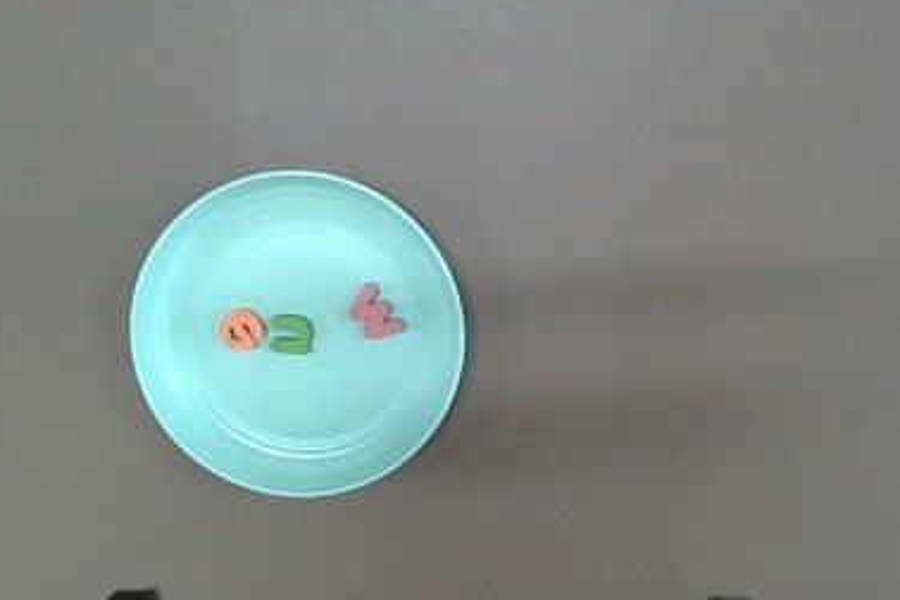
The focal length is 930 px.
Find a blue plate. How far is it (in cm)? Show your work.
Location: (298, 325)
Edge pixels: (132, 334), (463, 334)
Size in the image = 463 - 132 = 331 px
Physical size ~ 19.6 cm
Distance from the camera = focal length * physical size / size in the image = 930 * 19.6 / 331 = 55.1 cm
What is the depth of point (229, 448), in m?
0.563
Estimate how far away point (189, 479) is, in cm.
58.3
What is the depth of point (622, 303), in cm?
56.7
